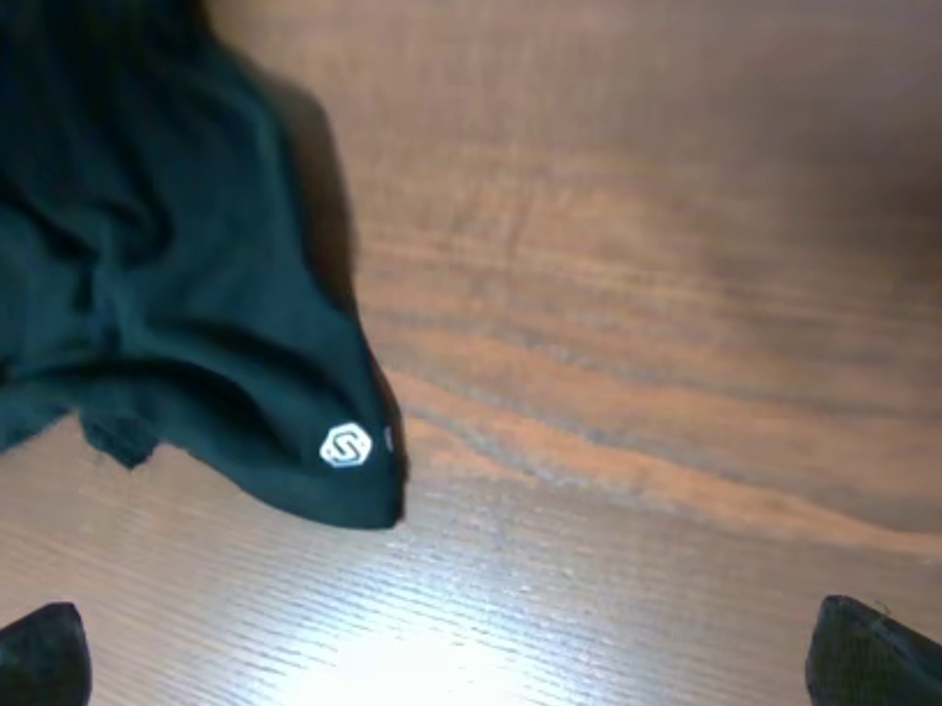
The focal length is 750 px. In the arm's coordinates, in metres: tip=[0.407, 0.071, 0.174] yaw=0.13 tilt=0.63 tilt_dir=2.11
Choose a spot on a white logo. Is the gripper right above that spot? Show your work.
White logo: pixel (348, 440)
Where the gripper would land: (587, 553)
Offset right in the picture ≈ -0.088 m
Offset up in the picture ≈ 0.042 m
Picture right, in the arm's axes = (cos(yaw), sin(yaw)) = (cos(0.13), sin(0.13)) = (0.992, 0.130)
Picture up, in the arm's axes = (-sin(yaw), cos(yaw)) = (-0.130, 0.992)
Move = offset right × picture right + offset up × picture up = -0.088 × (0.992, 0.130) + 0.042 × (-0.130, 0.992) = (-0.093, 0.030) m
Target = tip + move = (0.407, 0.071) + (-0.093, 0.030) = (0.314, 0.101) m
Distance to move = √((-0.093)² + 0.030²) = 0.098 m
Lined up (within 0.02 m)? 0.098 ≥ 0.02, so no
